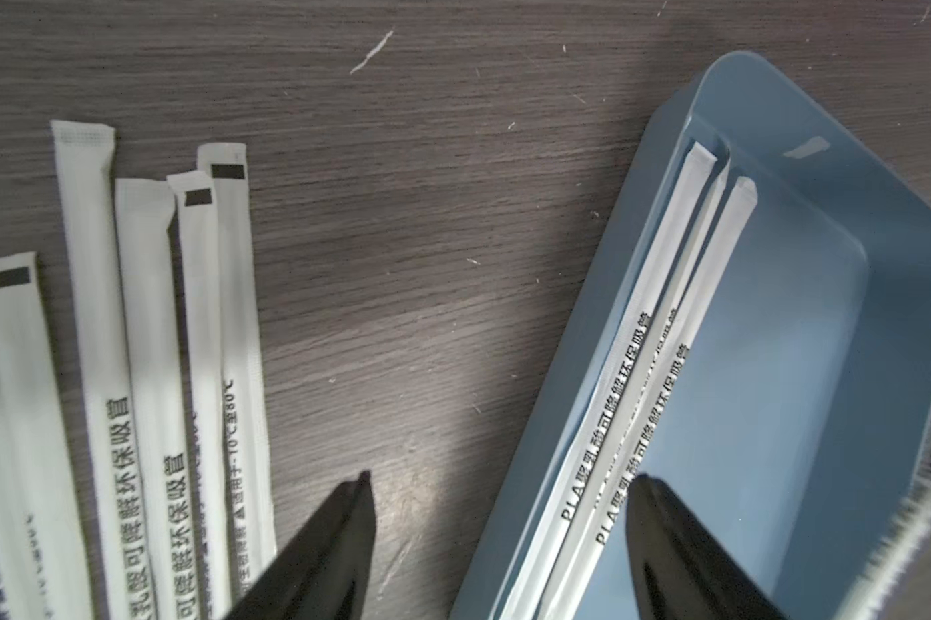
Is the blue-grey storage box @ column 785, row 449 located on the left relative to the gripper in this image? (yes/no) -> No.
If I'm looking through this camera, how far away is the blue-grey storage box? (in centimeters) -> 23.5
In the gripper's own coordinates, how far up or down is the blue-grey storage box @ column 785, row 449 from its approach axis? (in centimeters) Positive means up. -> -10.2
